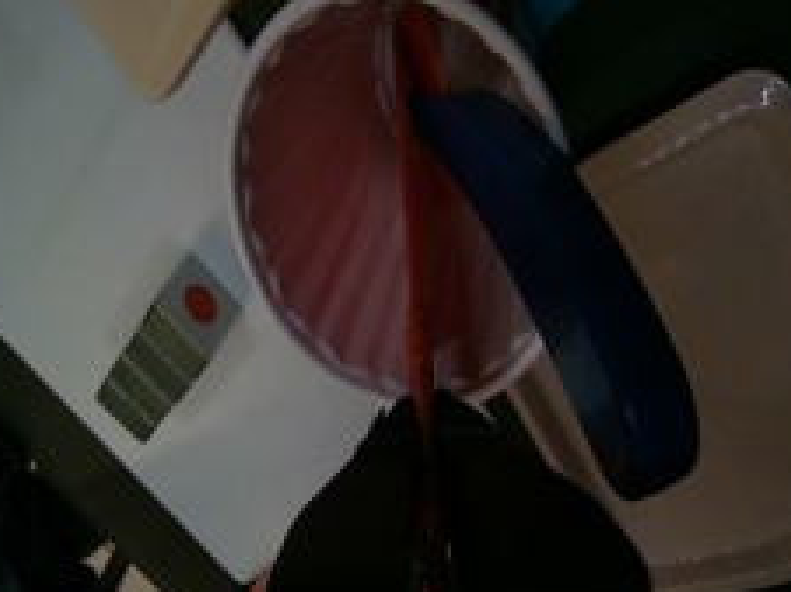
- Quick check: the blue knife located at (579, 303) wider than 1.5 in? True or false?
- False.
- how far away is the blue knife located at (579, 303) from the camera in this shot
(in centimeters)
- I'd say 11.6 cm.
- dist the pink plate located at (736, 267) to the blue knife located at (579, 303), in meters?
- About 0.178 m apart.
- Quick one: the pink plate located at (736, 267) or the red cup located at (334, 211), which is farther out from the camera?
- The pink plate.
